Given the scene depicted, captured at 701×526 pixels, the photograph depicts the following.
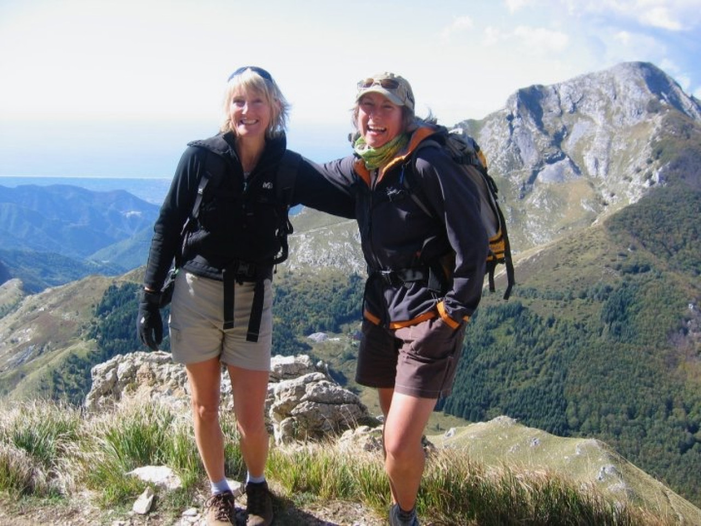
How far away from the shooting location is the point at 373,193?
4820mm

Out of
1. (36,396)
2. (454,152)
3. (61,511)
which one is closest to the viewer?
(454,152)

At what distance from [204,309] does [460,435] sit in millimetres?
44144

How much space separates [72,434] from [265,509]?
10.4 ft

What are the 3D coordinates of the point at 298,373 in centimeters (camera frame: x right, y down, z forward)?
(-101, 215, 1108)

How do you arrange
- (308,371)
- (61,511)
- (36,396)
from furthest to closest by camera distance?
1. (308,371)
2. (36,396)
3. (61,511)

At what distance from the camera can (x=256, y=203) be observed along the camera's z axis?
494 centimetres

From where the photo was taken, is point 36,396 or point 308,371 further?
point 308,371

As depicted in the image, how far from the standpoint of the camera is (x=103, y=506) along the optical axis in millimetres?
5438

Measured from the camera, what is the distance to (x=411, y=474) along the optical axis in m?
4.67

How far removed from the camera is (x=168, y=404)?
8656 millimetres

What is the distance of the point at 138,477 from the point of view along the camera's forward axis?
5758mm

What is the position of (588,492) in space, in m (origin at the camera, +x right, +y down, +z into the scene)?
(2.35, 2.27, 5.62)

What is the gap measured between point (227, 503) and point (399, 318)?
7.79 feet

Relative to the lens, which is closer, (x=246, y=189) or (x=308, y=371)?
(x=246, y=189)

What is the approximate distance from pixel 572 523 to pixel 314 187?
389 cm

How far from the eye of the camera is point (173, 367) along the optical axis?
1139cm

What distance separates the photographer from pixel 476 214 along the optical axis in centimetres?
440

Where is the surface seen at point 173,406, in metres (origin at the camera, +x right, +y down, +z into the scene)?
(-2.66, 2.16, 8.57)

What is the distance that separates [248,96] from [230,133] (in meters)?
0.37

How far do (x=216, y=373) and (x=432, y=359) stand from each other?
1.99 m

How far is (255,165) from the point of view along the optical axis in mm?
5020

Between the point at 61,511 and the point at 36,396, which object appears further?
the point at 36,396
